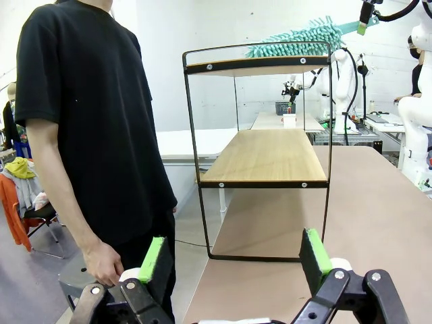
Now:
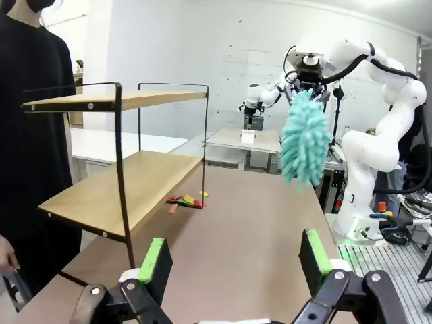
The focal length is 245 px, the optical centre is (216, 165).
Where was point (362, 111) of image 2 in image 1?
[381, 85]
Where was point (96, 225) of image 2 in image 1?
[291, 179]
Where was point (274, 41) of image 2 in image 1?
[288, 28]
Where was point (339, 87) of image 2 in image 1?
[362, 64]
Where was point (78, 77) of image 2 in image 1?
hidden
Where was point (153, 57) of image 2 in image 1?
[177, 58]
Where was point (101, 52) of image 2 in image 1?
hidden
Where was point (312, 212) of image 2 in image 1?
[390, 169]
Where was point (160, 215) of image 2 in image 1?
[272, 188]
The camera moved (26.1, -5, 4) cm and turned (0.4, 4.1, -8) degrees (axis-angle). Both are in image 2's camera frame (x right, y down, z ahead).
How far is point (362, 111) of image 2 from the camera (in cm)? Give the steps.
Match in image 1: (381, 85)
Lens distortion: too large to triangulate
Depth by eye ≈ 301.2 cm
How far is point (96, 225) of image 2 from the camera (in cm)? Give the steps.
Match in image 1: (291, 179)
Lens distortion: too large to triangulate
Depth by eye ≈ 32.5 cm
